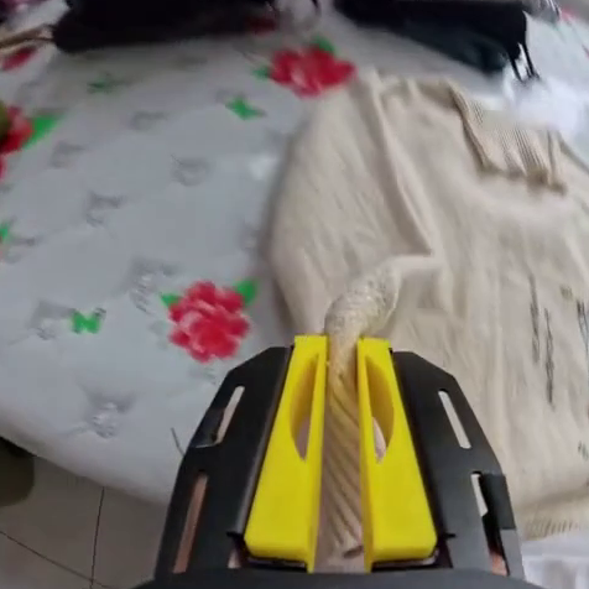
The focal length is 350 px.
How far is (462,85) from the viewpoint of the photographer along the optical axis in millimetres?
744

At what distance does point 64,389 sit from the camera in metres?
0.430

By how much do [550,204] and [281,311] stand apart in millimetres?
596

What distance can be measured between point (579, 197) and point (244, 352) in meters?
0.804

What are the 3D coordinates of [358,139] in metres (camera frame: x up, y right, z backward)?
(0.276, 0.104, -0.580)

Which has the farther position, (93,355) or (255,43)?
(255,43)

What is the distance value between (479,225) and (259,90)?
506 mm

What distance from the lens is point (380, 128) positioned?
1.966 ft

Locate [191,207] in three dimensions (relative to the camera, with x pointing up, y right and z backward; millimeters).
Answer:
(141, -168, -550)

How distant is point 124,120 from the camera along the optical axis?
61.4 cm

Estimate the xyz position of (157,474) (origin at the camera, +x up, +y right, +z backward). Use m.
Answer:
(-0.226, -0.186, -0.402)

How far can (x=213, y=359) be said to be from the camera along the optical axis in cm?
46.2

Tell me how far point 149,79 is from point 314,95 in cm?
36.1

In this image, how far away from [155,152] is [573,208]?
0.858 metres

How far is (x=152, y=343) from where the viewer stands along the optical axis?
46.5 centimetres

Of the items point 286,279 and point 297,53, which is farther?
point 297,53

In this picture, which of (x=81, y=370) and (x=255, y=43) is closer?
(x=81, y=370)

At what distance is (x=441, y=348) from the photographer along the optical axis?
470 millimetres

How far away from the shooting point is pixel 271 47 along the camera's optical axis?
72.5cm

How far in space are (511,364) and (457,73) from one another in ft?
2.522

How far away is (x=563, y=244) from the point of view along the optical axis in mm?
556
